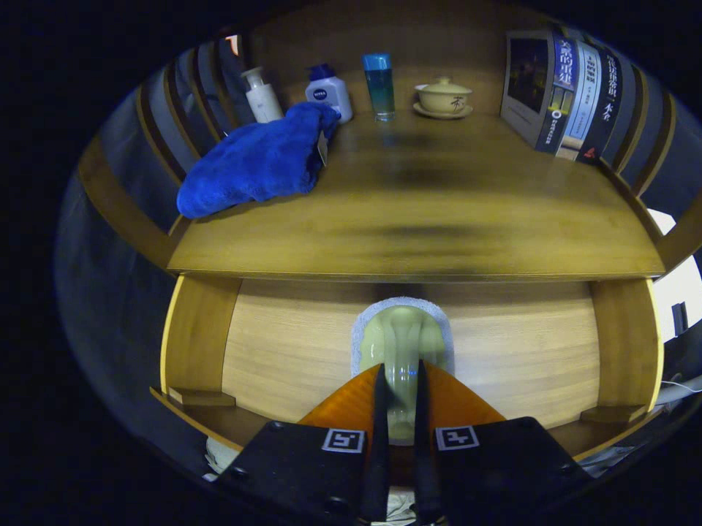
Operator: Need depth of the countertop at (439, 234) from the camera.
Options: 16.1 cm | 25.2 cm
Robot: 16.1 cm
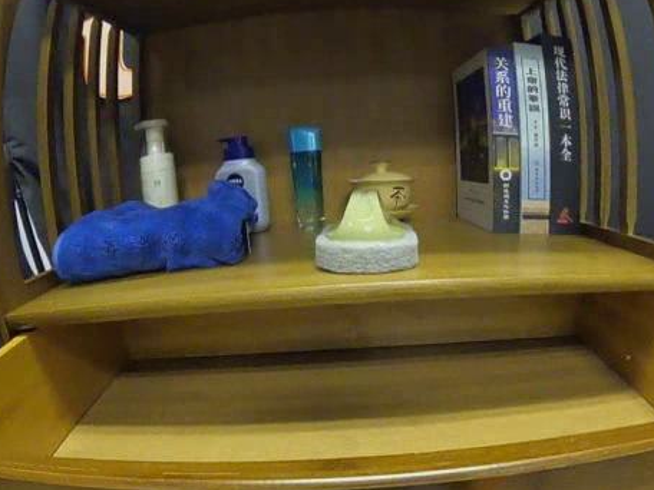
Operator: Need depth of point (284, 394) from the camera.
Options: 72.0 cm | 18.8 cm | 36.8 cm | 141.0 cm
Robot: 36.8 cm
